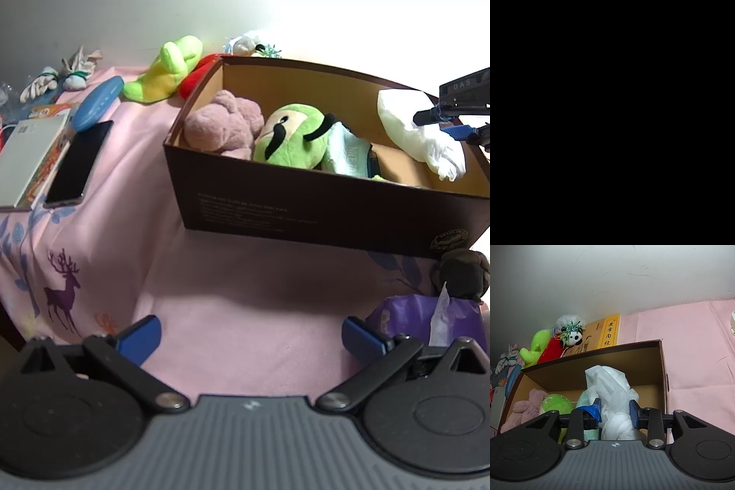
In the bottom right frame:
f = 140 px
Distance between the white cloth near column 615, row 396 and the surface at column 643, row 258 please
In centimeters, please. 36.6 centimeters
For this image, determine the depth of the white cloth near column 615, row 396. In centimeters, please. 12.9 centimeters
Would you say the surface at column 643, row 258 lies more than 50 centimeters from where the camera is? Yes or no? No
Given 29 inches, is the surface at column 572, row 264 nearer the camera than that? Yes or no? Yes
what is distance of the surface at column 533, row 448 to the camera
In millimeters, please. 47 millimeters
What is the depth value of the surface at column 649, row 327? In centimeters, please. 36.9 centimeters
